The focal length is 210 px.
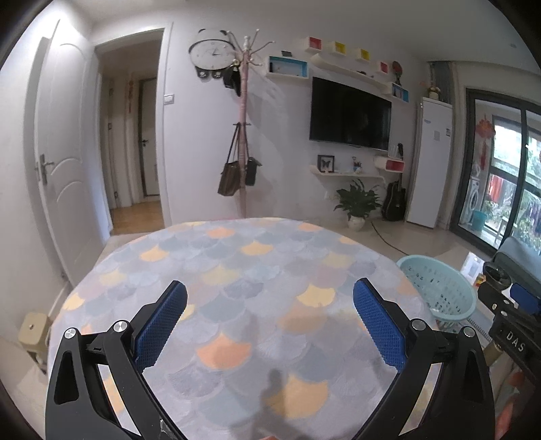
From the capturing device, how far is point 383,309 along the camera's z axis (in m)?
0.08

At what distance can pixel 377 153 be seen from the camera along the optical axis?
2132mm

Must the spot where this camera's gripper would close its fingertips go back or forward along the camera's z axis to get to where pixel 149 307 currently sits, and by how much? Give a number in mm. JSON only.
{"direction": "back", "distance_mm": 55}

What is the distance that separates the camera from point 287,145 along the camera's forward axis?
1.83 meters

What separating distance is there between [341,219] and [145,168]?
9.963ft

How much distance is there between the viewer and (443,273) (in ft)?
1.53

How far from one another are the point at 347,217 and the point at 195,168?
5.625 feet

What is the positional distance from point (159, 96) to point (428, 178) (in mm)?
3094

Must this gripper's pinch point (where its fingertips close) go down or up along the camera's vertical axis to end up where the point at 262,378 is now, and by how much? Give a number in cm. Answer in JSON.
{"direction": "down", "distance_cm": 12.1}

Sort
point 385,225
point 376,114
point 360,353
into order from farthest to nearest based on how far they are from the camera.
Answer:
1. point 385,225
2. point 376,114
3. point 360,353

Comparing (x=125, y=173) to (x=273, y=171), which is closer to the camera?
(x=273, y=171)

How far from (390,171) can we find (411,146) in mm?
701

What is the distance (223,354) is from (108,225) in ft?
8.13

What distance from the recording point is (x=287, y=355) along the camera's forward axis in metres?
0.20

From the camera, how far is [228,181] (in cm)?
147.5

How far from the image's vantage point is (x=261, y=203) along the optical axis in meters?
2.00

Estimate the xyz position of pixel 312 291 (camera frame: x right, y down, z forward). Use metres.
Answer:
(0.062, 0.098, 0.287)

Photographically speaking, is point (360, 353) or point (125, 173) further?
point (125, 173)

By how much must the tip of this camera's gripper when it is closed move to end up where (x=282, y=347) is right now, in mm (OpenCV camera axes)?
(14, 104, 74)

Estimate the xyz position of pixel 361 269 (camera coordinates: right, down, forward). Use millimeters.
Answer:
(154, 76, 324)

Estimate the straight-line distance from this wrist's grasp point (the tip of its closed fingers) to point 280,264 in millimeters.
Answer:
219

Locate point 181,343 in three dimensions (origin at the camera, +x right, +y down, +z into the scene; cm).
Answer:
(-10.4, 13.9, 19.7)

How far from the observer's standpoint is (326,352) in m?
0.20

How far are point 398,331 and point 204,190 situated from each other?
185.2 centimetres

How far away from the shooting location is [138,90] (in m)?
2.21

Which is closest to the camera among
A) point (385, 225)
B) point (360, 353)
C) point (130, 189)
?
point (360, 353)

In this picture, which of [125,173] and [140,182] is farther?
[140,182]
